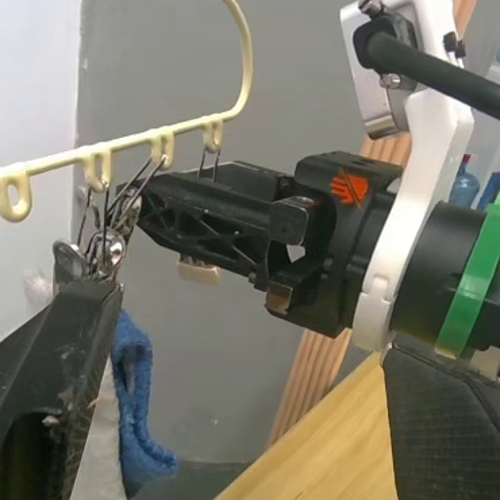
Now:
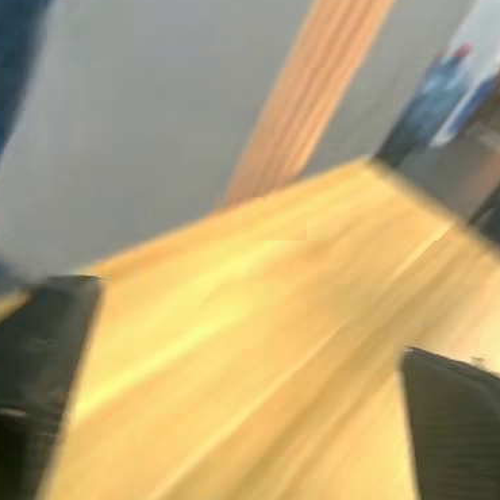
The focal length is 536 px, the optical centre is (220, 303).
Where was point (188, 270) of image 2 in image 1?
[285, 476]
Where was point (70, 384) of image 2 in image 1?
on the gripper
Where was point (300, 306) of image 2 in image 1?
[371, 492]
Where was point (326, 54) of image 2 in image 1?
hidden
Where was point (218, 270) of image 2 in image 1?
[306, 472]
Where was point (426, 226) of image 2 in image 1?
hidden
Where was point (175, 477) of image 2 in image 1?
out of view
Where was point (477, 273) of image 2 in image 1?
out of view
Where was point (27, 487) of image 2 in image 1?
on the gripper
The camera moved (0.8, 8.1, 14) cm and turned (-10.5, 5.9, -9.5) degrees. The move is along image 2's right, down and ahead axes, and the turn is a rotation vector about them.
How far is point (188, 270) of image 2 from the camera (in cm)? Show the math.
Same point in image 1: (285, 476)
Lens distortion: small
Corrected for the turn = (285, 476) rotated by (10.5, -5.9, 9.5) degrees = (208, 376)
Shift in y = 376 - 270 = 106 px
Pixels from centre = 376 - 303 = 73 px
Depth = (focal length · move down - pixels from centre · move ahead) / shift = (536 · 8.1 - 73 · 14) / 106 = (4341.6 - 1022) / 106 = 3319.6 / 106 = 31.3 cm
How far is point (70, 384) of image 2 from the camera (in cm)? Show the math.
Same point in image 1: it moves with the camera, so can't triangulate
Estimated depth ≈ 7.9 cm
